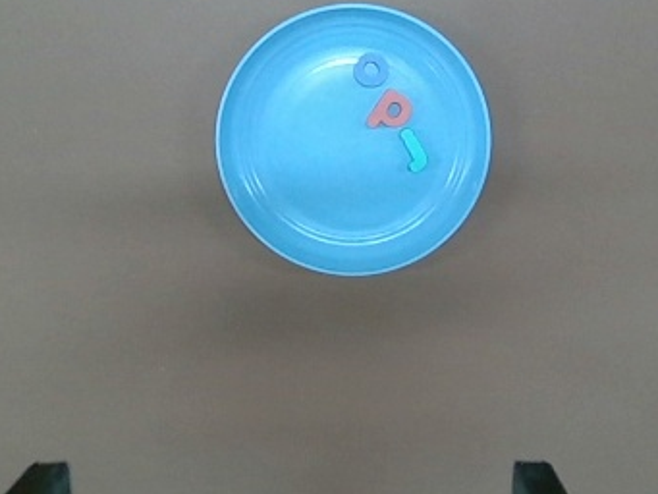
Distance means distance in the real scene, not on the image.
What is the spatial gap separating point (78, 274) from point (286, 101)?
0.21 metres

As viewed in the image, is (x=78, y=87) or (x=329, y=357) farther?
(x=329, y=357)

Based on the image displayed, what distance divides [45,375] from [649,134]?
51.1cm

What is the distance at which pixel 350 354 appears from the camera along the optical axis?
0.61m

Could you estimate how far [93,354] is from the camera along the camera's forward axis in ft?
2.00

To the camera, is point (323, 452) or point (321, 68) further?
point (323, 452)

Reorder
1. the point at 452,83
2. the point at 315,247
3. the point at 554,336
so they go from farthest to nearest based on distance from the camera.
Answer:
the point at 554,336, the point at 315,247, the point at 452,83

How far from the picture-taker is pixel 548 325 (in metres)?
0.60

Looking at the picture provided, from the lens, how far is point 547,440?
627 millimetres

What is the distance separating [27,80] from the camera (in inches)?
21.55

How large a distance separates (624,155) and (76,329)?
448mm

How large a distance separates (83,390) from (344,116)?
30.7 centimetres

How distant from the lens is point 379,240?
1.856 ft

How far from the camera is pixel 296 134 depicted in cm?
54.9

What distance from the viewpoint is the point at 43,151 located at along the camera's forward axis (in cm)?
56.3

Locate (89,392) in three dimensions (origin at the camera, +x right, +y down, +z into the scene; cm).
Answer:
(-19.4, 11.8, 61.9)

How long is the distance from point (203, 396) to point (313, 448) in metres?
0.10

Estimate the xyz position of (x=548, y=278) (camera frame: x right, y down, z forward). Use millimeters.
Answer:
(173, 24, 587)

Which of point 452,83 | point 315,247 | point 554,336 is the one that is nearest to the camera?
point 452,83

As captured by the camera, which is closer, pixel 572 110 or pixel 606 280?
pixel 572 110

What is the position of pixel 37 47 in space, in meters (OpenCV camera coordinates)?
(-0.213, -0.147, 0.540)

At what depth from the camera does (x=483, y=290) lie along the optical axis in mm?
590

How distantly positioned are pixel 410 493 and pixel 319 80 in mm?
352
